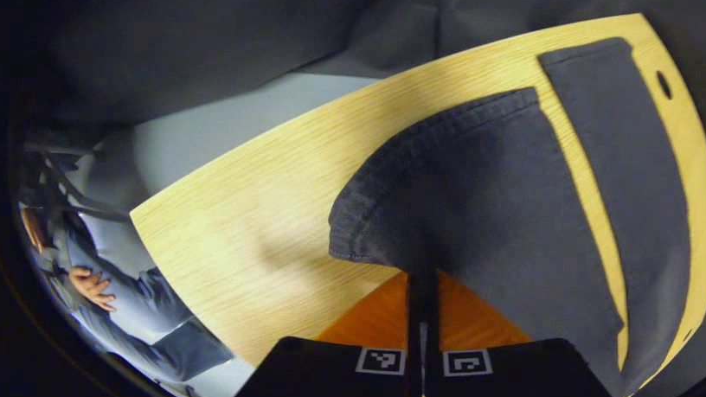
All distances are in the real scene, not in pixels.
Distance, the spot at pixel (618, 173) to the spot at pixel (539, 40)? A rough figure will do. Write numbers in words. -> Sixteen centimetres
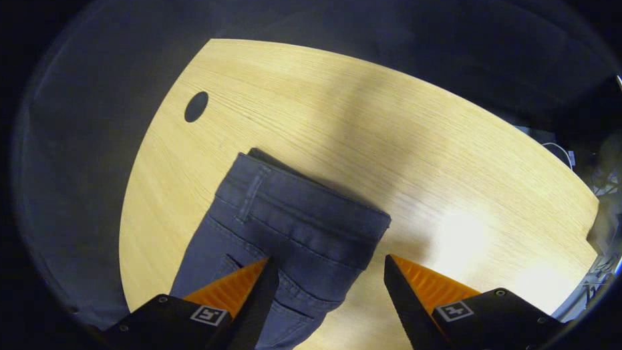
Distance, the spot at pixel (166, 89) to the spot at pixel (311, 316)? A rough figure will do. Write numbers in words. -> Forty-five centimetres
